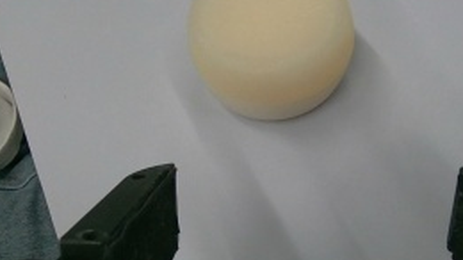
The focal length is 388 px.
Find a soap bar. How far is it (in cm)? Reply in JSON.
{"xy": [271, 34], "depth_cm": 13.7}
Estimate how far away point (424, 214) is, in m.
0.14
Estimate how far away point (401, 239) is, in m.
0.14
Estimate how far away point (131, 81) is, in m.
0.18
